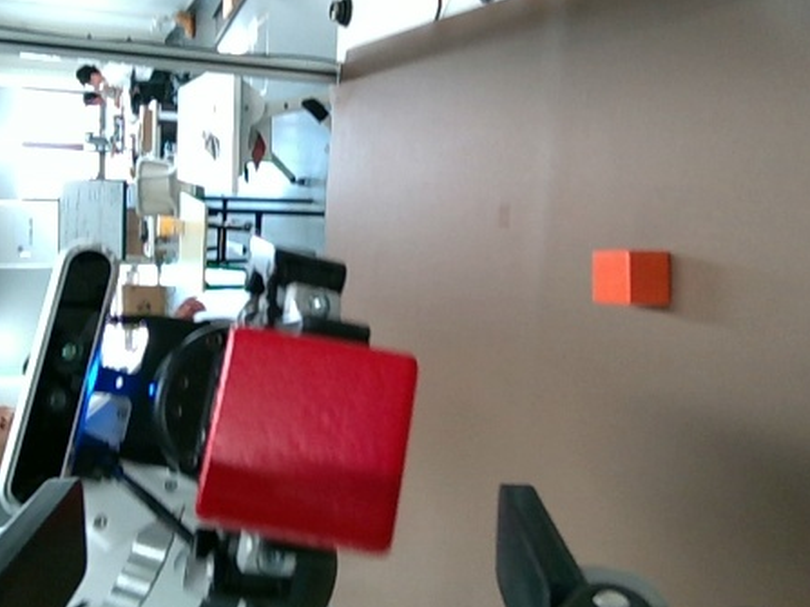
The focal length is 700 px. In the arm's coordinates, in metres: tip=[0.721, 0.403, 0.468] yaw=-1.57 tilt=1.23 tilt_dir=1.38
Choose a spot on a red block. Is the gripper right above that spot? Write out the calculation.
Red block: at (310, 414)
Spot straight below the gripper: (382, 490)
Gap right in the image ~ -0.012 m
Gap up in the image ~ 0.018 m
Image right, in the arm's axes = (cos(yaw), sin(yaw)) = (cos(-1.57), sin(-1.57)) = (0.001, -1.000)
Image up, in the arm's axes = (-sin(yaw), cos(yaw)) = (1.000, 0.001)
Move = gap right * image right + gap up * image up = -0.012 * (0.001, -1.000) + 0.018 * (1.000, 0.001) = (0.018, 0.012) m
Goal = tip + move = (0.721, 0.403) + (0.018, 0.012) = (0.739, 0.415) m
Distance to move = sqrt(0.018**2 + 0.012**2) = 0.022 m
Lined up (within 0.02 m)? 0.022 >= 0.02, so no
